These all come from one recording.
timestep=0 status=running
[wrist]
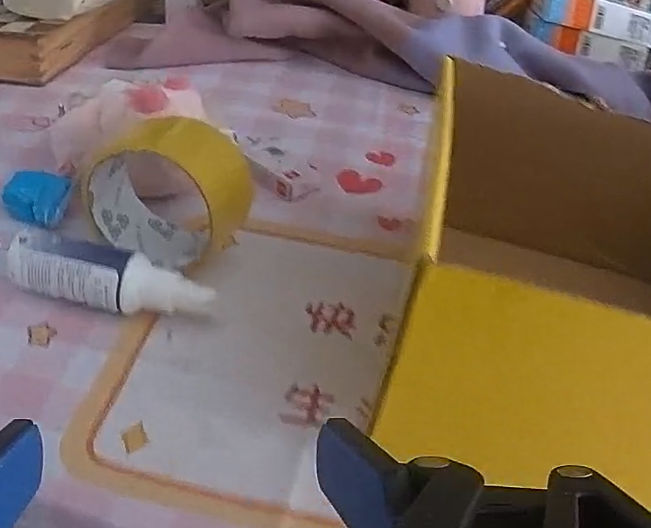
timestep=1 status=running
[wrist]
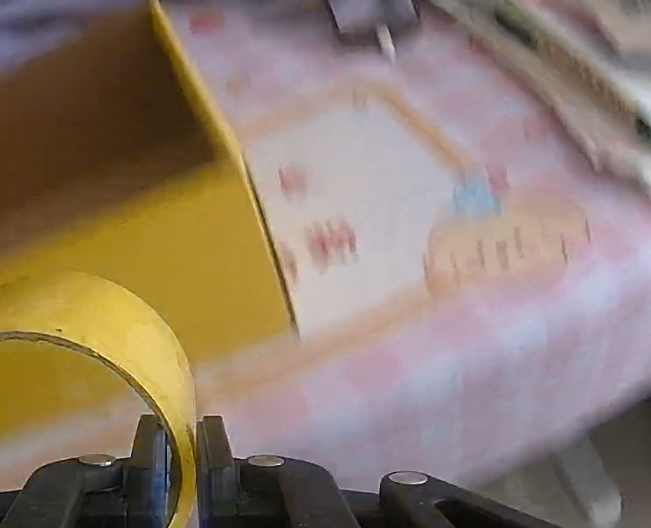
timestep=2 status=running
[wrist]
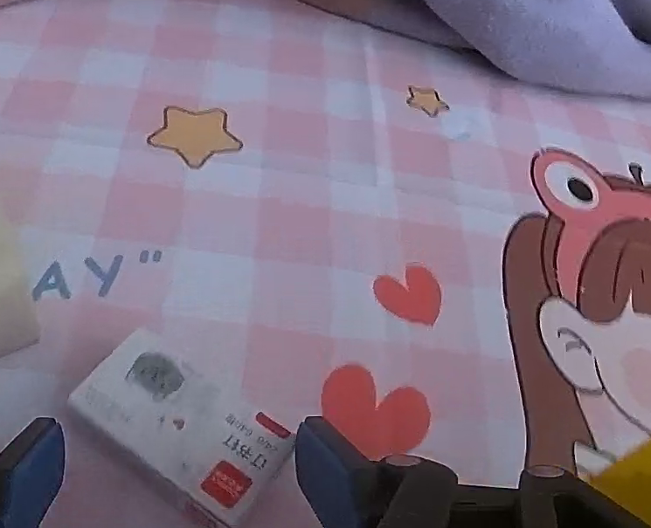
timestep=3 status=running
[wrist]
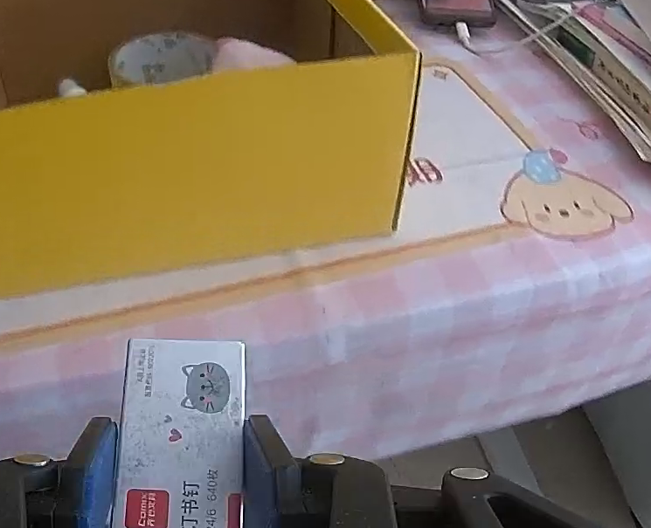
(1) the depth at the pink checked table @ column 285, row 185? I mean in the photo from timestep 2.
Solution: about 0.242 m
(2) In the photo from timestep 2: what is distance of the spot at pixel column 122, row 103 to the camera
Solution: about 0.250 m
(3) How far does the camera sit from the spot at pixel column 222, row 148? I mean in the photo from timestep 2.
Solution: about 0.246 m
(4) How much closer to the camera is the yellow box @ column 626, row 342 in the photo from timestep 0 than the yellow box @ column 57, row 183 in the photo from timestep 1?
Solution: 0.260 m
